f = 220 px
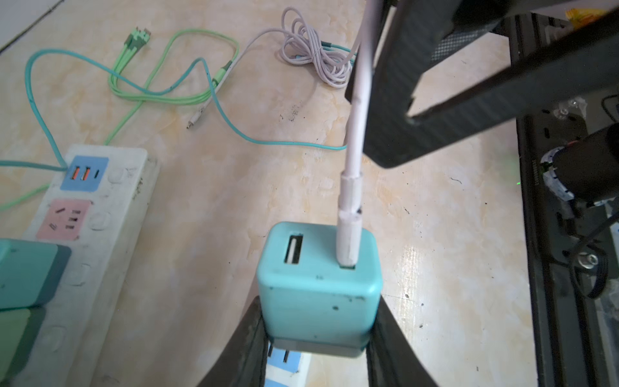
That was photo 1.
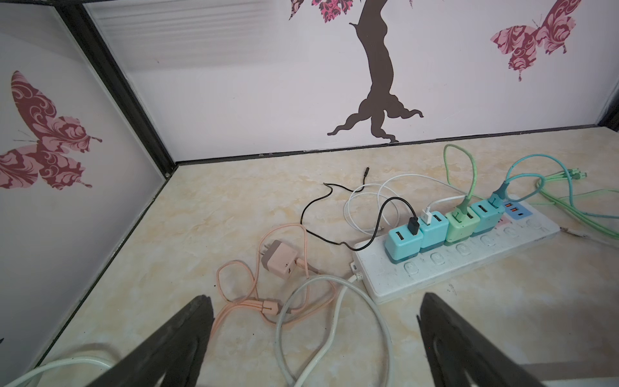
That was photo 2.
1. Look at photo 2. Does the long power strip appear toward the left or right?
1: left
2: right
2
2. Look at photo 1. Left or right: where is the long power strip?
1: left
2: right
1
